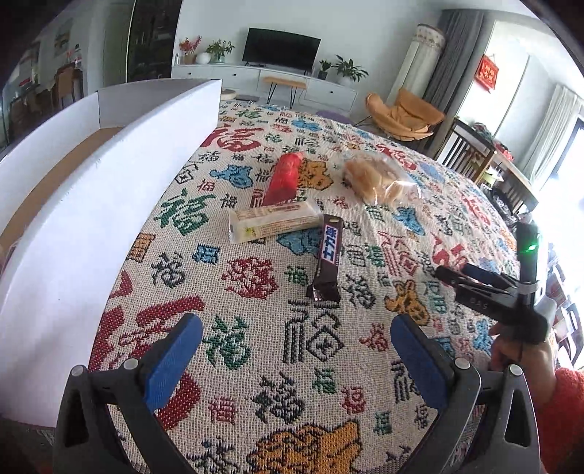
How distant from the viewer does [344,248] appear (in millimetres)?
246

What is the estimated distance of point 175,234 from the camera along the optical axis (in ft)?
0.665

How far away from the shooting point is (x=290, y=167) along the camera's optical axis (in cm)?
27.5

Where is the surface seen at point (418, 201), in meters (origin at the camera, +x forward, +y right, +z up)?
(0.359, 0.223, 0.090)

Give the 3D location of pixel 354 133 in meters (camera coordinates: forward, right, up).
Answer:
(0.529, 0.158, 0.316)

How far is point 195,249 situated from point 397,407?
232 mm

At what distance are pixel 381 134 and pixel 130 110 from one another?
2.160 m

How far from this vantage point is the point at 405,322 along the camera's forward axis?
9.6 centimetres

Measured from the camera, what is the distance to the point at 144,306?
0.150 metres

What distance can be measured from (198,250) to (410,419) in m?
0.248

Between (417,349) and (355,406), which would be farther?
(355,406)

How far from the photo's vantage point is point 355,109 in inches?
93.51

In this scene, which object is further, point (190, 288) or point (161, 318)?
point (190, 288)

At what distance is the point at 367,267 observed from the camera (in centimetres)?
23.4

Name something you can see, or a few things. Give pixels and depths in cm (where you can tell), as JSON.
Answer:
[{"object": "dark chocolate bar", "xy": [327, 263], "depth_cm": 20.2}, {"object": "patterned tablecloth", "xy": [277, 365], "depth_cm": 15.3}, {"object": "pale cracker pack", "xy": [275, 221], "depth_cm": 22.4}, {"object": "white box", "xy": [91, 204]}, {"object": "bagged bread", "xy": [379, 177], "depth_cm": 28.2}, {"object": "red snack pack", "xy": [284, 178], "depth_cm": 25.5}]

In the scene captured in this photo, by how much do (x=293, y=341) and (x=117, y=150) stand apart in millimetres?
205

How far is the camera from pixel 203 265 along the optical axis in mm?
190

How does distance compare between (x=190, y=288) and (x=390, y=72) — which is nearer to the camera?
(x=190, y=288)
